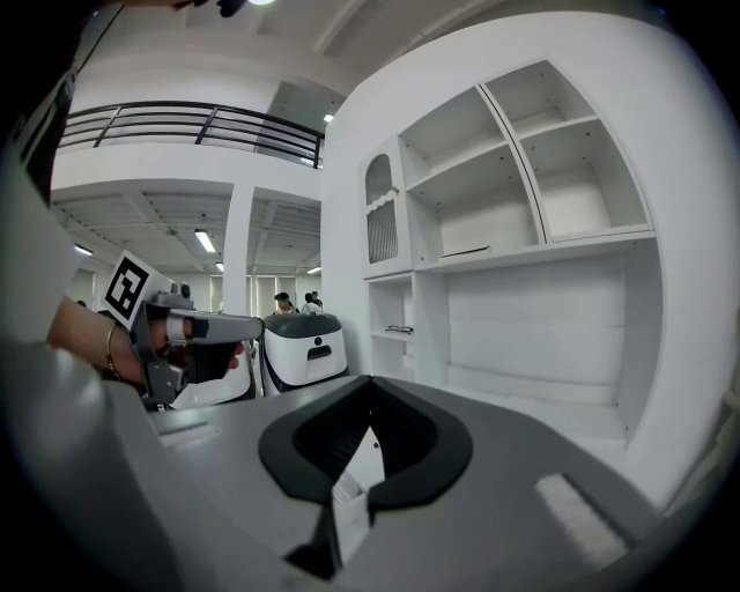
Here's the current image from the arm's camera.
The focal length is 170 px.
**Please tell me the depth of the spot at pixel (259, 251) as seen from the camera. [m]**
About 4.02 m

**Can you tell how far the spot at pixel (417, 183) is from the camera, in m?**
About 0.58 m

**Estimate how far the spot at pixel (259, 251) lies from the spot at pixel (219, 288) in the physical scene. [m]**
About 2.78 m

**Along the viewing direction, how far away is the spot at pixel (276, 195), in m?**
About 1.67 m

